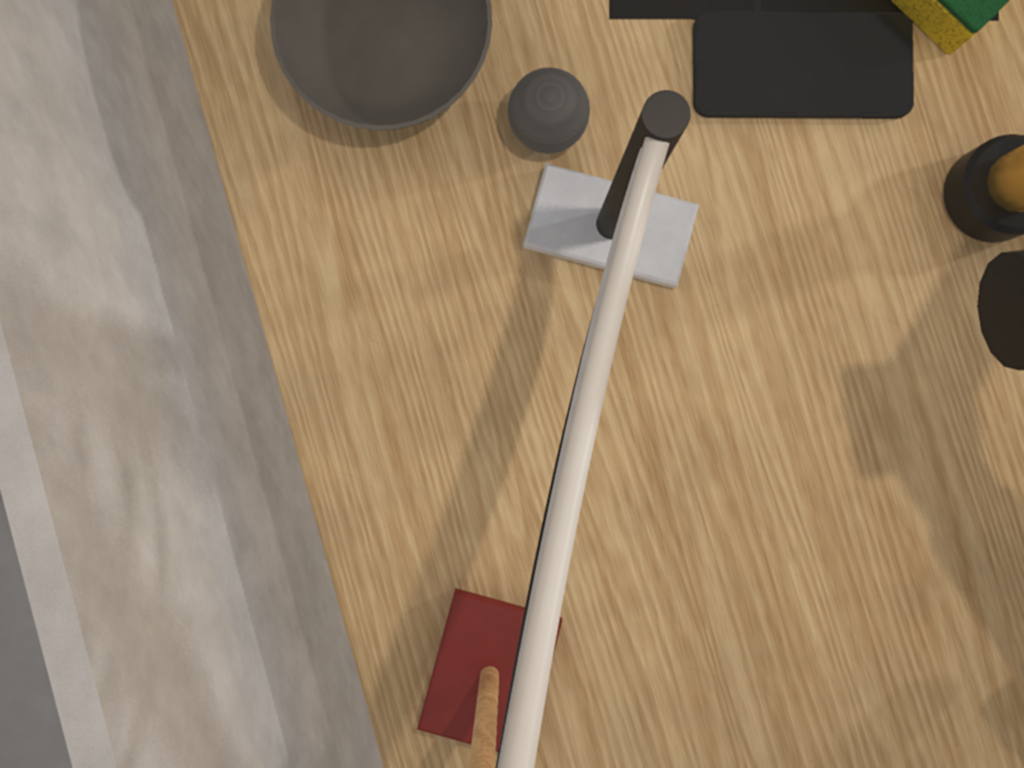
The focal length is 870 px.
Can you measure the bowl at (381, 56) to the phone at (803, 65)?
around 302 mm

Say the depth of the phone at (803, 65).
around 619 mm

the depth at the bowl at (381, 56)?
around 624 mm

